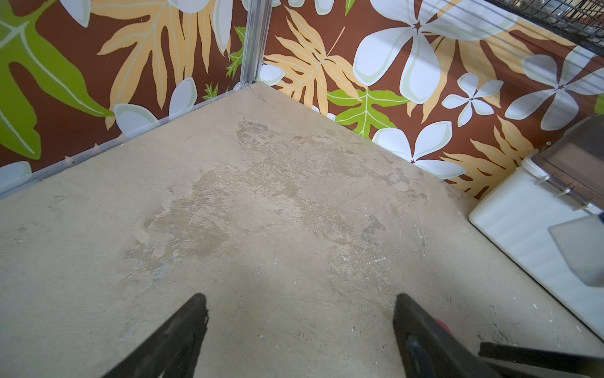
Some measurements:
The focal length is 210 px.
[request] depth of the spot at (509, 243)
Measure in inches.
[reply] 14.6 in
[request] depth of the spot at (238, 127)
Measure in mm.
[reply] 381 mm
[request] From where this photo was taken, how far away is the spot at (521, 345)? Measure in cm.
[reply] 26.9 cm
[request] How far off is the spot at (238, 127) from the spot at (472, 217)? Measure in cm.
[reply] 47.1 cm
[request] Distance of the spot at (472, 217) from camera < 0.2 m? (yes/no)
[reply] No
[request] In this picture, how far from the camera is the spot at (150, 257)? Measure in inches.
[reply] 7.9 in
